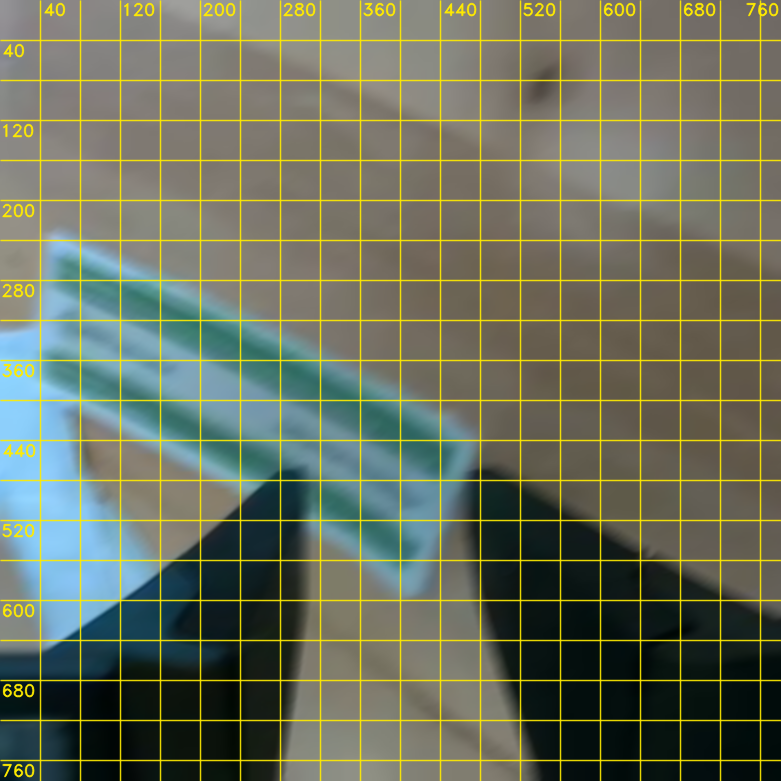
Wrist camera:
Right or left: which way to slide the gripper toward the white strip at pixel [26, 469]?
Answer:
I'm going with left.
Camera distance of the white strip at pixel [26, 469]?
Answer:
6.5 inches.
